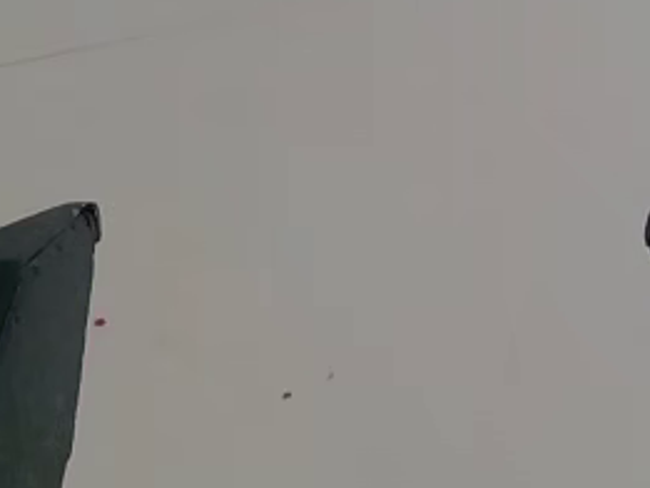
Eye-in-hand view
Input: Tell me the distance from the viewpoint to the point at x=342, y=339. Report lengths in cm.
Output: About 28.0 centimetres.
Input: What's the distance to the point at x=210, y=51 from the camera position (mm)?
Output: About 399 millimetres.
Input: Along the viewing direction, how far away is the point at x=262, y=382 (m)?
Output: About 0.272 metres.
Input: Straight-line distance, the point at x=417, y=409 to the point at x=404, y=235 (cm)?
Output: About 6.6 centimetres.
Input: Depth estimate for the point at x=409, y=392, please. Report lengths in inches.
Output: About 10.4 inches.
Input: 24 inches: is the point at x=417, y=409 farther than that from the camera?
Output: No.
